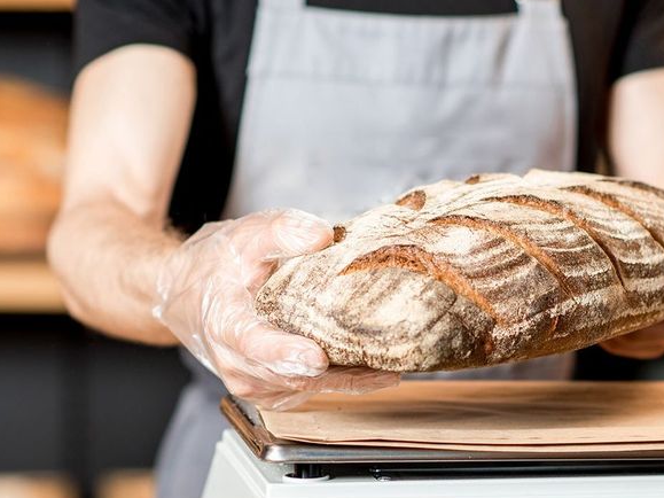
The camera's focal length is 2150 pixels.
need distance the crusty bread loaf @ <495, 271> to pixel <251, 293>
Answer in centimeters. Digits only.
=> 14.8
In the actual world, the clear plastic glove @ <233, 319> is how far from the brown parchment paper @ <545, 418> in centimeters? Digits only.
=> 19.8
Is the crusty bread loaf @ <495, 271> nearer than 50 cm to the camera or not? Yes or no?
=> No.
Estimate the distance between the camera and the clear plastic glove @ <233, 319>. Answer in centimeters. Digits only.
=> 116.2
Tell me the distance between the camera and the brown parchment paper. Answer in centimeters. Digits only.
=> 124.5
Need the farther of pixel <83, 210> and pixel <251, 293> from the camera.
=> pixel <83, 210>
